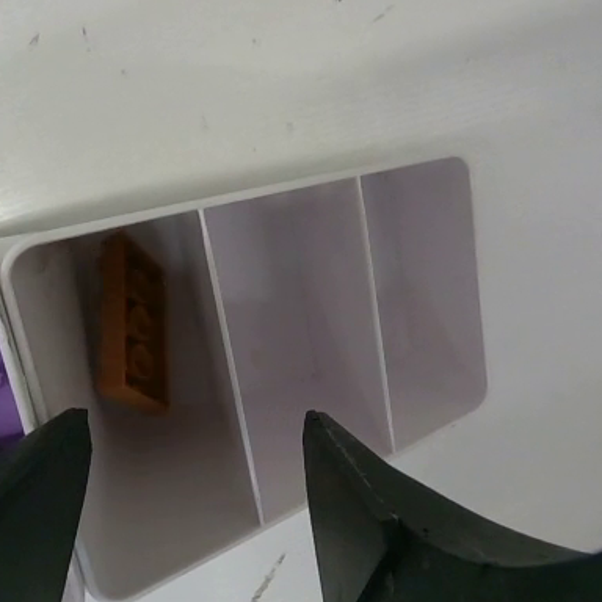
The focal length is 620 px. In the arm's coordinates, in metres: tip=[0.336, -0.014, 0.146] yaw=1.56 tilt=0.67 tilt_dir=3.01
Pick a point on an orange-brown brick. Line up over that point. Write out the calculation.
Orange-brown brick: pixel (132, 312)
Going straight down, the gripper lands at: (177, 332)
Error right in the image ≈ -0.018 m
Error up in the image ≈ 0.013 m
Image right, in the arm's axes = (cos(yaw), sin(yaw)) = (cos(1.56), sin(1.56)) = (0.011, 1.000)
Image up, in the arm's axes = (-sin(yaw), cos(yaw)) = (-1.000, 0.011)
Move = error right · image right + error up · image up = -0.018 · (0.011, 1.000) + 0.013 · (-1.000, 0.011) = (-0.013, -0.018) m
New position = tip + move = (0.336, -0.014) + (-0.013, -0.018) = (0.323, -0.032) m
Distance to move = √((-0.013)² + (-0.018)²) = 0.022 m
Lined up already (within 0.02 m)? 0.022 ≥ 0.02, so no
